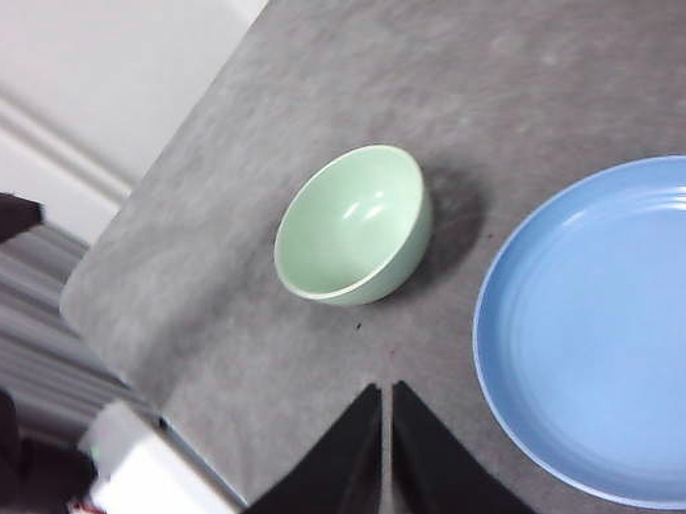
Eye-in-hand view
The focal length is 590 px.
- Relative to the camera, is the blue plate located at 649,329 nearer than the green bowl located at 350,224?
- Yep
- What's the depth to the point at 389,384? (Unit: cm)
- 40.9 centimetres
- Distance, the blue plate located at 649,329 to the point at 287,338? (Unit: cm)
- 27.8 centimetres
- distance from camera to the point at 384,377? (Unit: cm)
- 41.4 centimetres
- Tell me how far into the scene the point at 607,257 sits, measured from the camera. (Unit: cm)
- 35.7 centimetres
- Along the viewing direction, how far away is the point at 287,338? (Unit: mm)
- 493 millimetres
